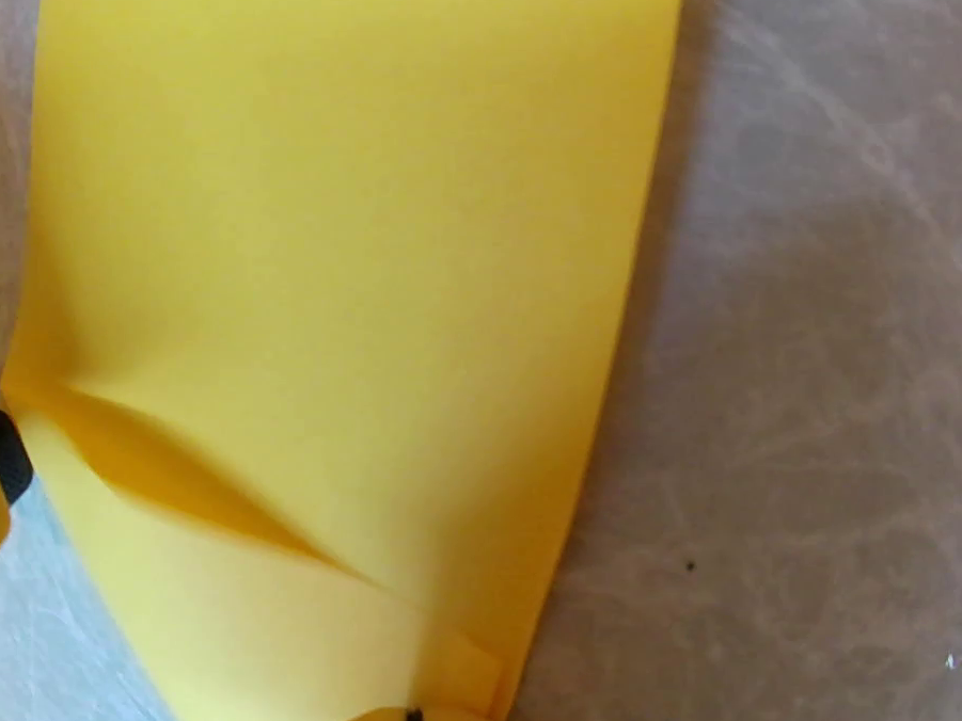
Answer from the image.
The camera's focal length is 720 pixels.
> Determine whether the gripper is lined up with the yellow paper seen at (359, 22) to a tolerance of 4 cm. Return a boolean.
False
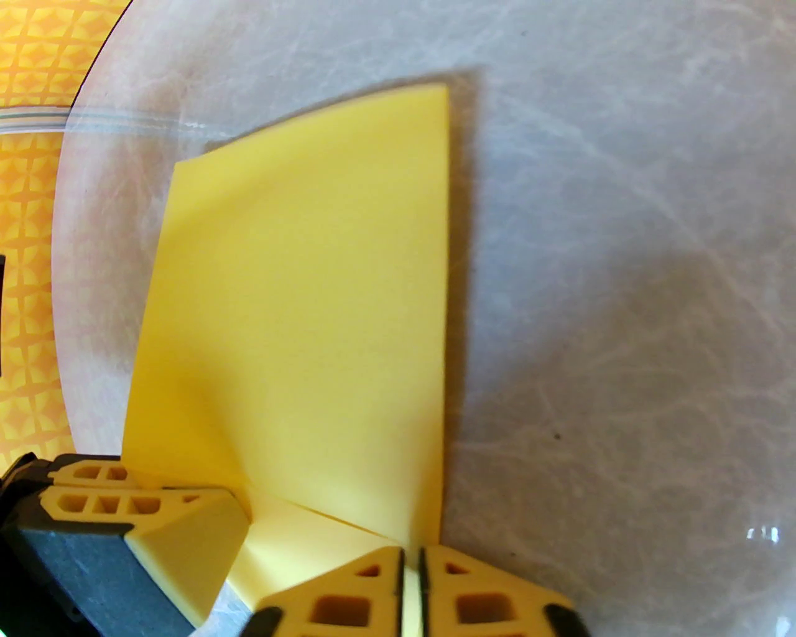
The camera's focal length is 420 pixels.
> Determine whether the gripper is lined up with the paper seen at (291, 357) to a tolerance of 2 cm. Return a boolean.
False
